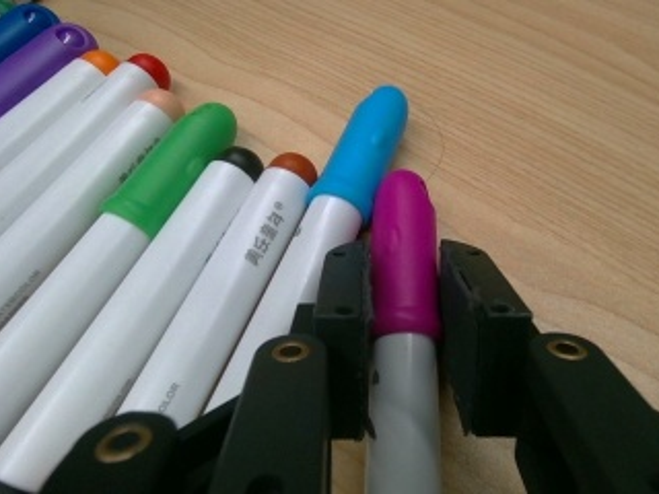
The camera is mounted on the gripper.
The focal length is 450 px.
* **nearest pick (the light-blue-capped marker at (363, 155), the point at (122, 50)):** The light-blue-capped marker at (363, 155).
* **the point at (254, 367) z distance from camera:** 6.2 centimeters.
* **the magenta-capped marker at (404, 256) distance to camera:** 8.8 centimeters.
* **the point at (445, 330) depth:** 8.1 centimeters.
